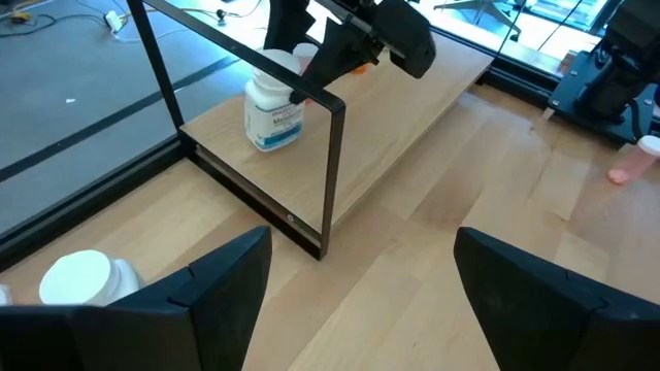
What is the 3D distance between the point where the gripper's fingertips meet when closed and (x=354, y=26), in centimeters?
19.8

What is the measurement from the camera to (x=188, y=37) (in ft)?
6.778

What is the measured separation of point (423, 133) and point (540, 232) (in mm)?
166

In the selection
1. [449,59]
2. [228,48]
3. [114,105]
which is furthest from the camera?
[114,105]

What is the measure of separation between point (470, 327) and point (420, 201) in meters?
0.136

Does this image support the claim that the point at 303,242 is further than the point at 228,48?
Yes

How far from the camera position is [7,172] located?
1326 mm

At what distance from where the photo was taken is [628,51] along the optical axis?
395 millimetres

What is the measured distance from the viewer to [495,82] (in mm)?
522

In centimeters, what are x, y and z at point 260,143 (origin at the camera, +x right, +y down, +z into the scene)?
(-7.1, -4.4, 32.6)

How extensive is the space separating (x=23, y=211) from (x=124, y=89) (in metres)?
0.767

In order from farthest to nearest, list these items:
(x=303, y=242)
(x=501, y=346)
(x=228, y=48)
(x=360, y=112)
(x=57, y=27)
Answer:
1. (x=57, y=27)
2. (x=360, y=112)
3. (x=303, y=242)
4. (x=228, y=48)
5. (x=501, y=346)

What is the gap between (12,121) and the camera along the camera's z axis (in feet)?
4.920

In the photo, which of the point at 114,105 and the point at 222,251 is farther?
the point at 114,105

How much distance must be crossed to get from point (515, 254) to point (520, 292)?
0.012 meters

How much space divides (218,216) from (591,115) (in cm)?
50.8

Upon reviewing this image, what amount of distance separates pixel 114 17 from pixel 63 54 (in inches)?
15.87

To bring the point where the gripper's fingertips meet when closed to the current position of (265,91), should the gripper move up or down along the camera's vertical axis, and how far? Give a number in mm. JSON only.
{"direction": "up", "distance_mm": 104}

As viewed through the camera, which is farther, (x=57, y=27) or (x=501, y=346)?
(x=57, y=27)

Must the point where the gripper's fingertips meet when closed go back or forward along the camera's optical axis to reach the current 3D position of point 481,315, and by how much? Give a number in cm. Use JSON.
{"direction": "back", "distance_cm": 1.9}

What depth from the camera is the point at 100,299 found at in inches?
8.14

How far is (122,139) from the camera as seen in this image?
1.483m

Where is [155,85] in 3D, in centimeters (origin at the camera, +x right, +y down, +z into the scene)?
(-93.7, -54.6, 174.4)

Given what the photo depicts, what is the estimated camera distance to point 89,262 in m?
0.212

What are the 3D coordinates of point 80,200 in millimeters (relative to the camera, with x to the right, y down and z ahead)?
(-243, 12, 319)

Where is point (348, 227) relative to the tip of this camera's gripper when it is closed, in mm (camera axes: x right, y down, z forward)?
(5, 21, 233)

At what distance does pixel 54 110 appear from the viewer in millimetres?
1562
